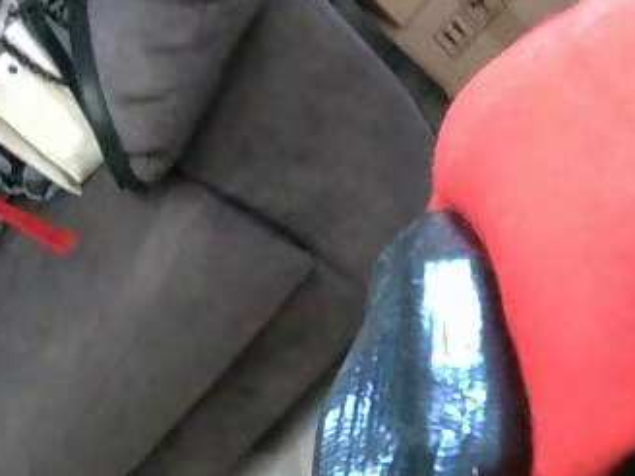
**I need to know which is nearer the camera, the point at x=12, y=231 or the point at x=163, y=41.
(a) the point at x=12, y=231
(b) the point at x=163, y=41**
b

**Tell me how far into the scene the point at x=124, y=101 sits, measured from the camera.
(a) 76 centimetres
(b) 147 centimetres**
a

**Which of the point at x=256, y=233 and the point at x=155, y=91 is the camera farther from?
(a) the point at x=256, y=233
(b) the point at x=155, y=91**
a

